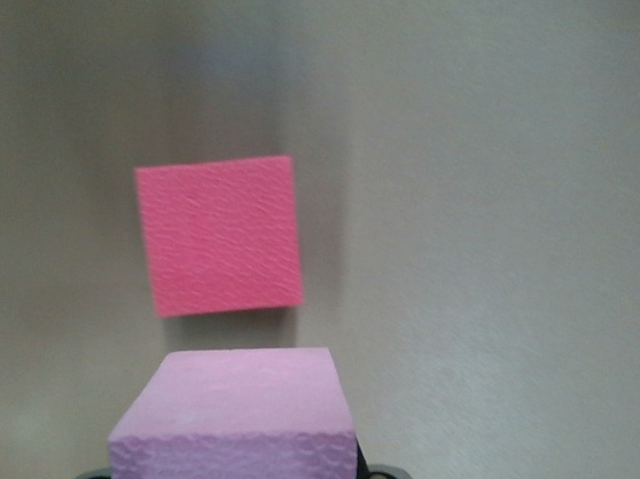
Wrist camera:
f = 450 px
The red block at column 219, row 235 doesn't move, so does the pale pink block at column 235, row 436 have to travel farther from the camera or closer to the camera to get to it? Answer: Farther
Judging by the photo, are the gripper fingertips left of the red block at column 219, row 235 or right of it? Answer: Right
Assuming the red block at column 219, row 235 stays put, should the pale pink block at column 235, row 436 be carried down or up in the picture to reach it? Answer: Up
